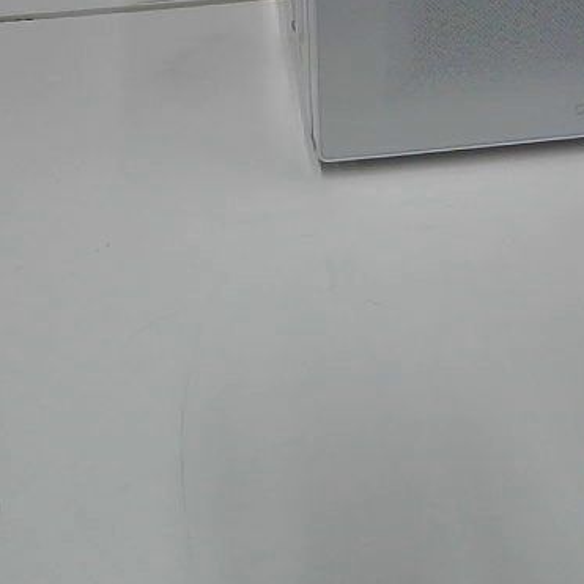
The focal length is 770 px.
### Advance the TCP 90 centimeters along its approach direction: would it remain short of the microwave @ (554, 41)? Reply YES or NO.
NO.

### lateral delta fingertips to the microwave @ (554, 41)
Right 158 millimeters.

